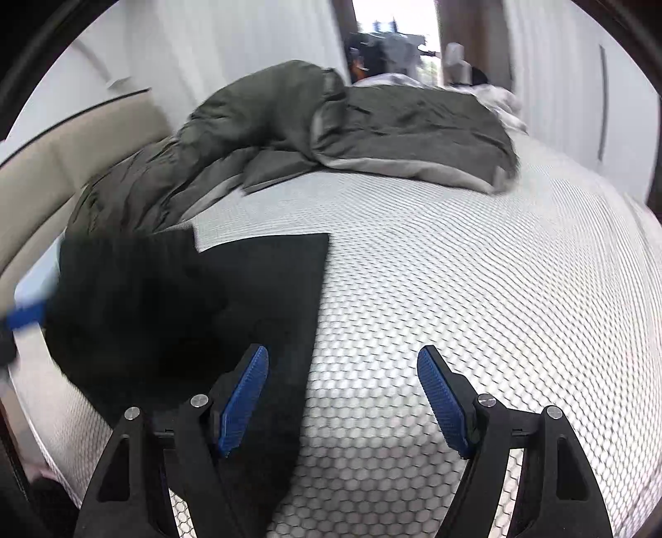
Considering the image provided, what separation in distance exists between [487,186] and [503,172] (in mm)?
79

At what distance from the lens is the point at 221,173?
0.607 m

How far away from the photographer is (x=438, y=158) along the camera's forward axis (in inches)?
16.06

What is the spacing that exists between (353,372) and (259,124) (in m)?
0.720

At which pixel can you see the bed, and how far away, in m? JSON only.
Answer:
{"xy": [497, 290], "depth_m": 0.201}

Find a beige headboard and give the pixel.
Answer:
(54, 174)

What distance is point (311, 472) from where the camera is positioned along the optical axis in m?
0.125

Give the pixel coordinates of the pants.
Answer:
(265, 290)

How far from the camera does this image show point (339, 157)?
1.749ft

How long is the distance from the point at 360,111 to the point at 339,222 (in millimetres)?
475

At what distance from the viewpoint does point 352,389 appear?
0.165 metres

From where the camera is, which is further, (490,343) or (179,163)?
(179,163)

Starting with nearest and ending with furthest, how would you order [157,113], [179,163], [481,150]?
[481,150], [179,163], [157,113]

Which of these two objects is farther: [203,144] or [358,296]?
[203,144]

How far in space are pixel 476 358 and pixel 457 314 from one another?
4.5cm

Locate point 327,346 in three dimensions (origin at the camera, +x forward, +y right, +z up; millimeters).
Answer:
(196, -6, -52)

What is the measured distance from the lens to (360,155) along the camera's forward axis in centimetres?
50.0

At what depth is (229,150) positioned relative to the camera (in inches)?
24.72

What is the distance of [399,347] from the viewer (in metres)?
0.184

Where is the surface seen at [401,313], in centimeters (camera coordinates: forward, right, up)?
(20.8, 5.6, -2.8)
